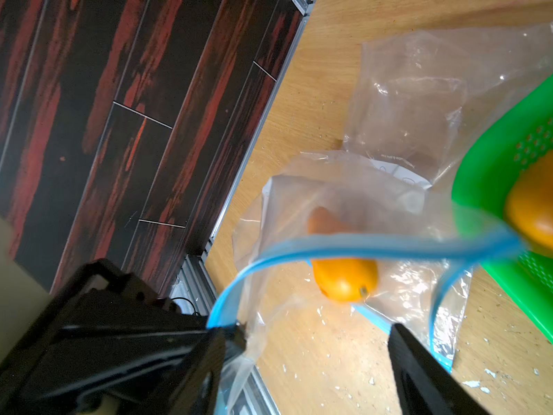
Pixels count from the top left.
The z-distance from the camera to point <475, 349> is 8.1 inches.
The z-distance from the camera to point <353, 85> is 15.2 inches.
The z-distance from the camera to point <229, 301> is 4.1 inches.
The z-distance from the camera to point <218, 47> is 21.4 inches.
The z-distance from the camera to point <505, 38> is 9.2 inches.
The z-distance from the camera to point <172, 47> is 19.9 inches.
